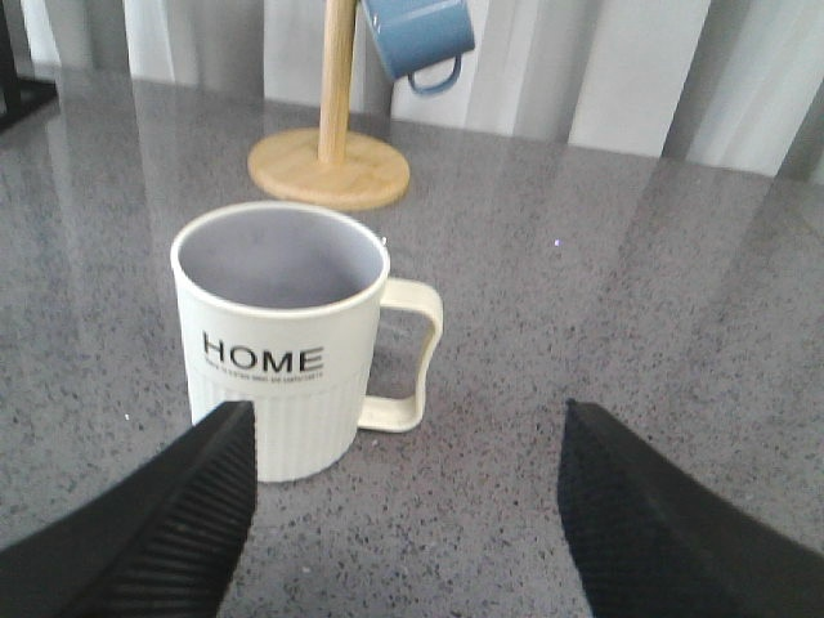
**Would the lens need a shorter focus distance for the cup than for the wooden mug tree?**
Yes

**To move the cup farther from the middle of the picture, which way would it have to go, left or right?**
Left

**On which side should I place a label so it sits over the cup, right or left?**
Left

